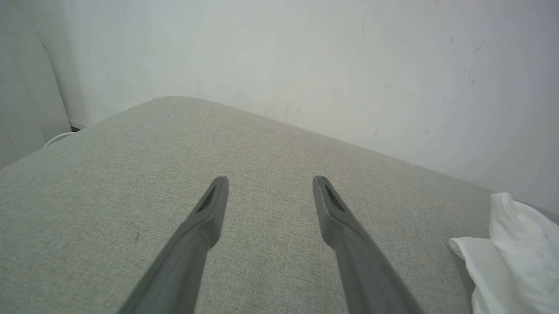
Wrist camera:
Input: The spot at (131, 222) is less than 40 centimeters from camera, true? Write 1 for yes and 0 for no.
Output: 1
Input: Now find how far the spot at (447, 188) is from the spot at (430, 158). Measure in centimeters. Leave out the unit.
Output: 28.8
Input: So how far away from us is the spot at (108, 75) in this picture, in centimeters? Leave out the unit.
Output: 71.8
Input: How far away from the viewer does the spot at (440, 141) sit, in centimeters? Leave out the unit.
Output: 62.2
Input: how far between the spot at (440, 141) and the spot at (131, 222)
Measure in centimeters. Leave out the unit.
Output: 76.6
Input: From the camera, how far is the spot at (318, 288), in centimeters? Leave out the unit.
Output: 19.3
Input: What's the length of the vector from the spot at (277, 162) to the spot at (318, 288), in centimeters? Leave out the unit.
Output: 19.5
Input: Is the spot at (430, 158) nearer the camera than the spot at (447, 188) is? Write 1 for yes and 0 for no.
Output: 0
